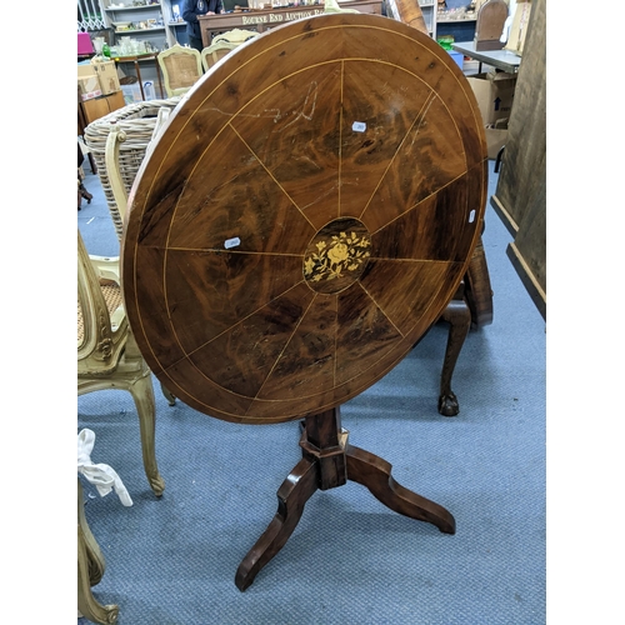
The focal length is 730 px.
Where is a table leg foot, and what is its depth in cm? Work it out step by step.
Pixel: (280, 521)
Edges: (240, 589), (314, 463)
Size in pixels = √((314 − 240)² + (589 − 463)²) = 146 px
Physical size ≈ 37.1 cm
Distance = focal length × physical size ÷ size in pixels = 730 × 37.1 ÷ 146 = 185.5 cm
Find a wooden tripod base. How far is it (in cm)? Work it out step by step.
Pixel: (330, 475)
Edges: (238, 570), (390, 468)
Size in pixels = √((390 − 238)² + (570 − 468)²) = 183 px
Physical size ≈ 46.7 cm
Distance = focal length × physical size ÷ size in pixels = 730 × 46.7 ÷ 183 = 186.3 cm
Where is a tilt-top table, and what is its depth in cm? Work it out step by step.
Pixel: (308, 239)
Edges: (238, 584), (353, 14)
Size in pixels = √((353 − 238)² + (584 − 14)²) = 581 px
Physical size ≈ 113.4 cm
Distance = focal length × physical size ÷ size in pixels = 730 × 113.4 ÷ 581 = 142.5 cm
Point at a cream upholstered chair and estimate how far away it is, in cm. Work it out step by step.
Pixel: (111, 325)
Edges: (111, 130), (156, 494)
Size in pixels = √((156 − 111)² + (494 − 130)²) = 367 px
Physical size ≈ 97.6 cm
Distance = focal length × physical size ÷ size in pixels = 730 × 97.6 ÷ 367 = 194.1 cm
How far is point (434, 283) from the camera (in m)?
1.647
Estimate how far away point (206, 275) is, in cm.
137.6
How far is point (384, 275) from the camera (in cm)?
156.4
